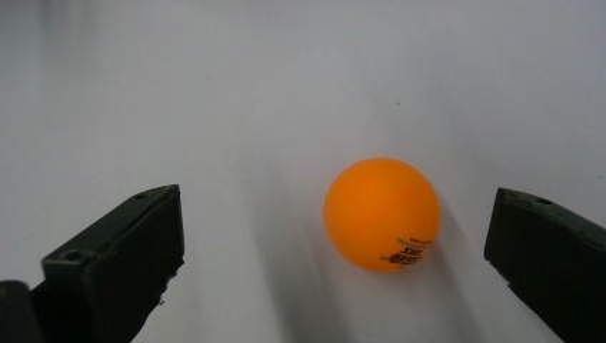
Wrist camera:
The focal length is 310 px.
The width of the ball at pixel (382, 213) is 3.8cm.
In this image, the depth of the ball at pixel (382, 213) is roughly 9.6cm.
